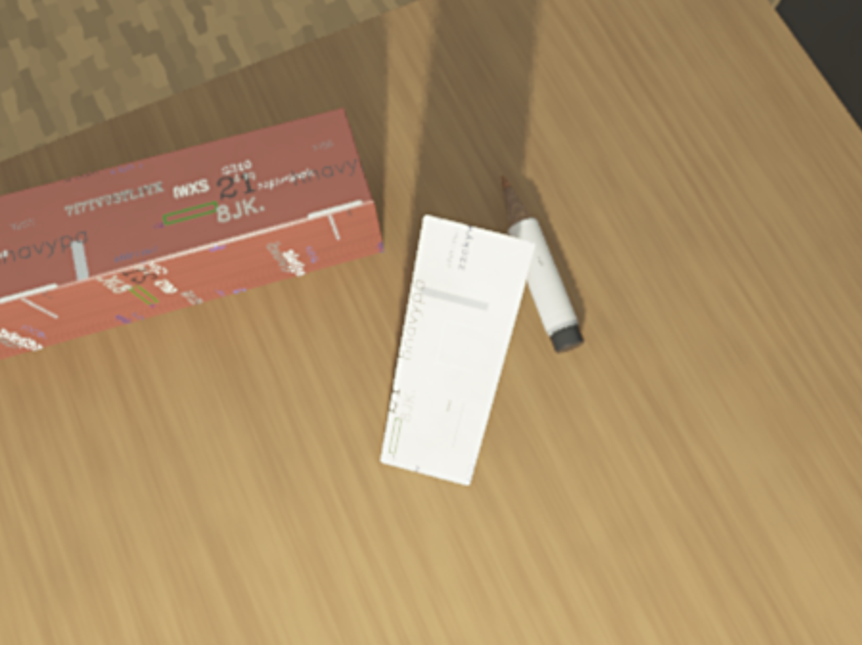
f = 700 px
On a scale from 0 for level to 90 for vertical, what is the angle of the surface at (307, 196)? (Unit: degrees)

0°.

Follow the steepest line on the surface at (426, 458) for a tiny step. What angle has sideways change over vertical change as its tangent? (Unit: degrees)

42°.

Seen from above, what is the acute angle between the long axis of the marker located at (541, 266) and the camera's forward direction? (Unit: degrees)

15°.

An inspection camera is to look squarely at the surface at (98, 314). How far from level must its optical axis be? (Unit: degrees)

0°.

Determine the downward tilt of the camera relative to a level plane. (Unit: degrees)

74°.

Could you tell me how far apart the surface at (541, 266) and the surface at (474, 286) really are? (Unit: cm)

9cm.

